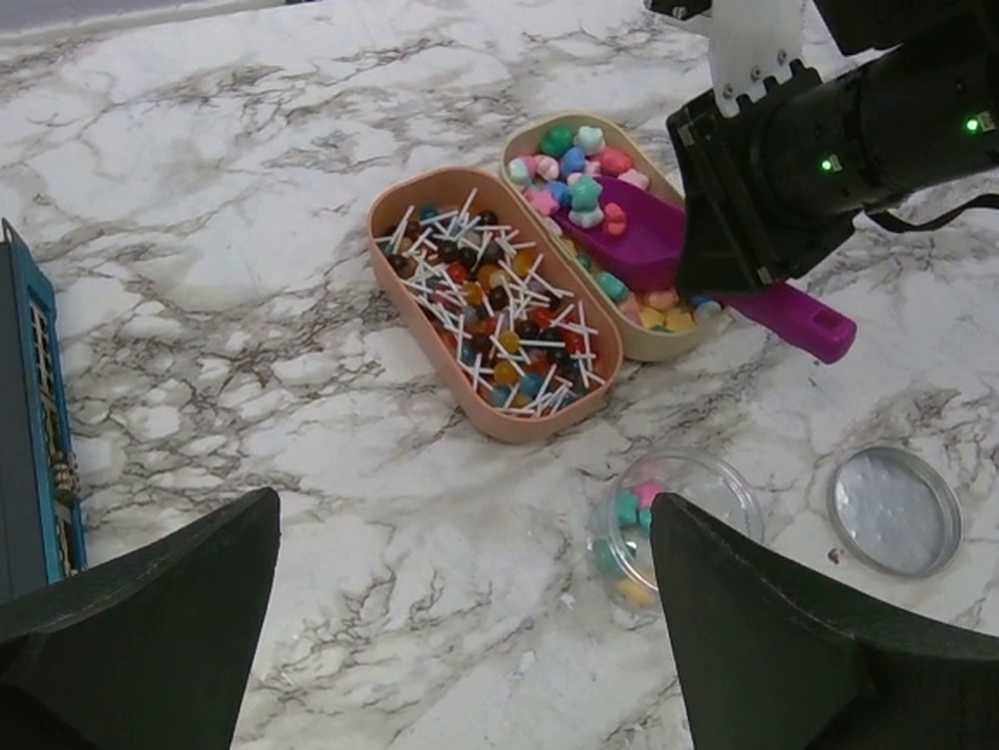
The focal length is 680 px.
Robot, is the scoop located at column 645, row 258 under 50cm from your finger tips? Return a boolean. -> true
Sideways, where's the beige tray located at column 448, row 185 compared to the fingertips? -> 2.5cm to the left
how far ahead along the gripper direction is the beige tray located at column 448, row 185 -> about 34.0cm
